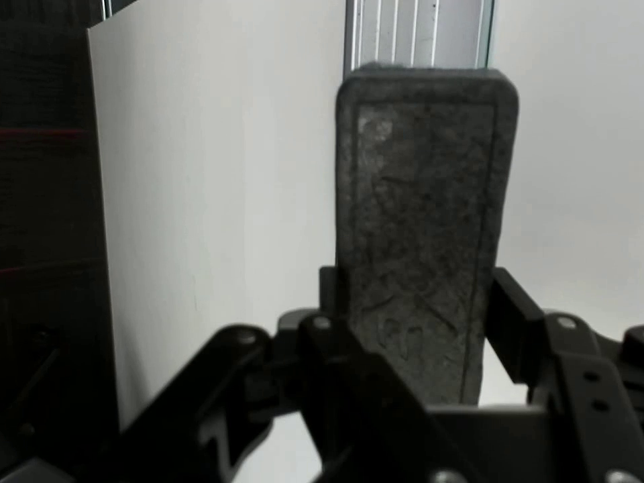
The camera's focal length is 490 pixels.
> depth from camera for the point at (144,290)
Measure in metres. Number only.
0.895
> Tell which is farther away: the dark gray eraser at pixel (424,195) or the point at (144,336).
point at (144,336)
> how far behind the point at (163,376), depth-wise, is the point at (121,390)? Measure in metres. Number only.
0.349
